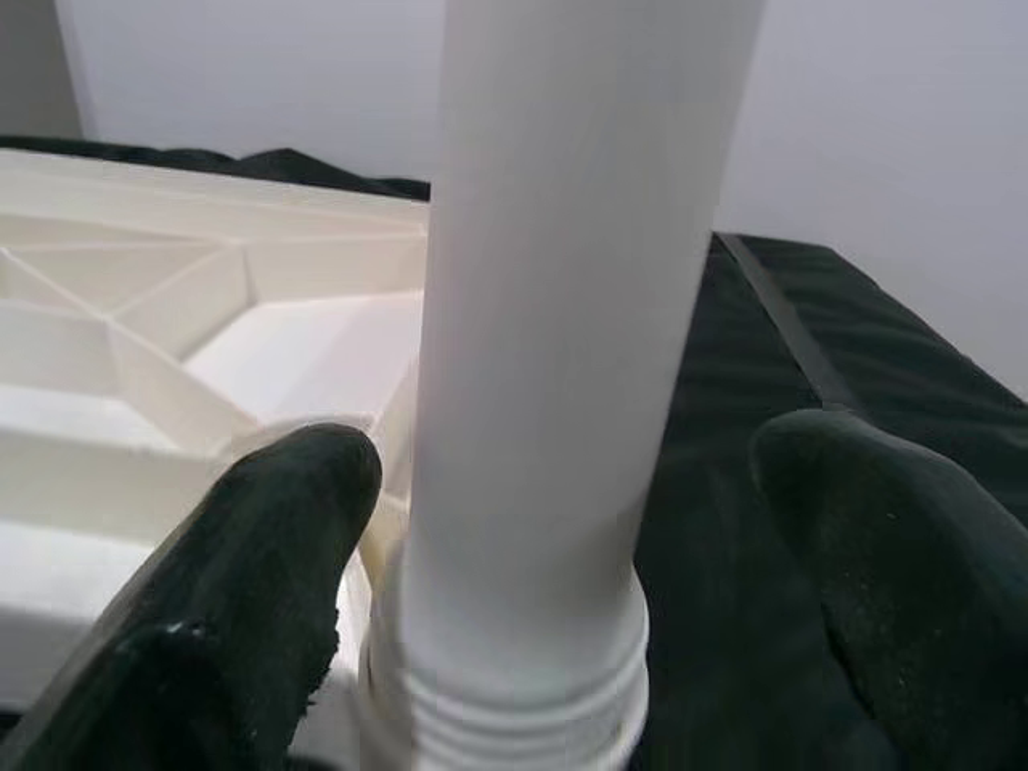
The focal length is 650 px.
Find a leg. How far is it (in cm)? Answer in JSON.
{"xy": [554, 323], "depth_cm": 7.4}
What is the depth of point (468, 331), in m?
0.078
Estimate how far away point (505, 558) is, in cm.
8.7
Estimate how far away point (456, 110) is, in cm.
7.2
